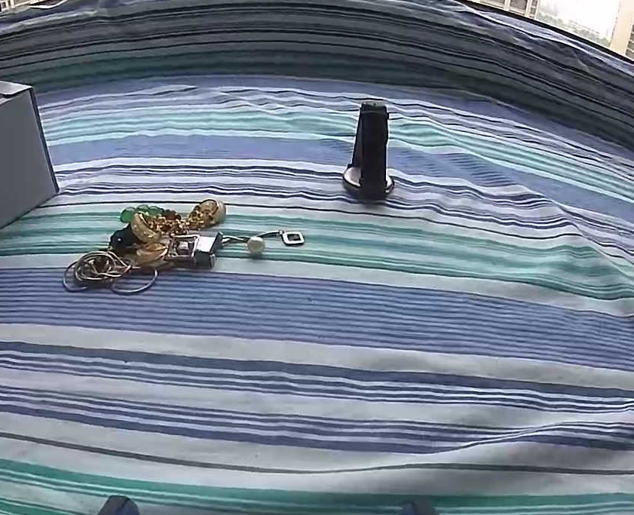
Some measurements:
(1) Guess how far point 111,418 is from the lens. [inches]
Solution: I'd estimate 7.9 inches.
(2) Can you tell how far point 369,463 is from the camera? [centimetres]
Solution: Point 369,463 sits about 19.8 centimetres away.
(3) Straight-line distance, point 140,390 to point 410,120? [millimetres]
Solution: Around 422 millimetres.
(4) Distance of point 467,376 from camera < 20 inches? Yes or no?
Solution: Yes.
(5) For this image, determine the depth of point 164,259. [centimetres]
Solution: I'd estimate 28.8 centimetres.
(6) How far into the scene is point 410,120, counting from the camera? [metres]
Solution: The depth is 0.514 metres.
